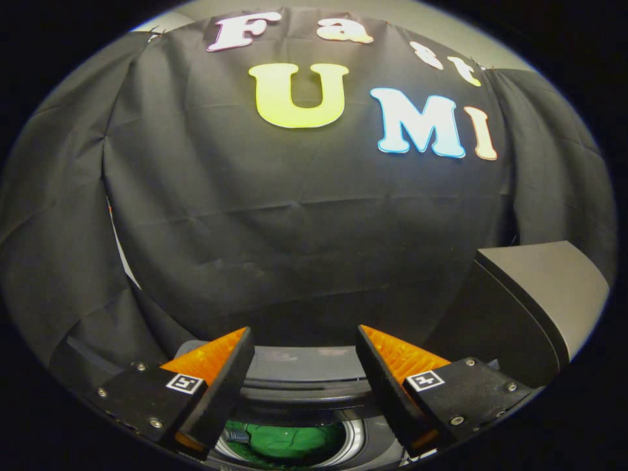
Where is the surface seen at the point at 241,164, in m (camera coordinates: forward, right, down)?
(0.552, -0.202, -0.232)

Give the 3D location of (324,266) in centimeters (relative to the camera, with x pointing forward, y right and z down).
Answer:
(69.9, 3.4, 11.7)

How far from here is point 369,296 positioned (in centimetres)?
75.6

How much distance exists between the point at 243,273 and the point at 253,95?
64.2 cm

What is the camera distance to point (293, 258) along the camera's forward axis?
0.675 m

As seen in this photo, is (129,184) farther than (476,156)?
No

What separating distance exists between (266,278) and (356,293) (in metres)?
0.328

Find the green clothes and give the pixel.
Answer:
(286, 441)

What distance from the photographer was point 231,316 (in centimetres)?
66.5

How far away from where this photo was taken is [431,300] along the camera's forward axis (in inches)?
31.88

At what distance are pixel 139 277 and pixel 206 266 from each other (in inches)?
9.80

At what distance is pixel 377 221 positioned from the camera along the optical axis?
683 millimetres

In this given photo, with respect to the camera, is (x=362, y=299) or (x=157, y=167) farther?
(x=362, y=299)

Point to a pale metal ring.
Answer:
(356, 437)

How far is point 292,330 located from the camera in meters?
0.746

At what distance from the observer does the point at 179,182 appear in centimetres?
49.2

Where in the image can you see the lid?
[538, 294]

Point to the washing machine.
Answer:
[302,379]

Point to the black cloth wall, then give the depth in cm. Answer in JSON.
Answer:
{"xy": [289, 216], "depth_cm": 63.7}

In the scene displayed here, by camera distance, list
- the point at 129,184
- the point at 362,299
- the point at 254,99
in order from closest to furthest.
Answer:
1. the point at 129,184
2. the point at 254,99
3. the point at 362,299

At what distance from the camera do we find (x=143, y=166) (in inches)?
16.40

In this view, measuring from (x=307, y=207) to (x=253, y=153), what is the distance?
244 millimetres
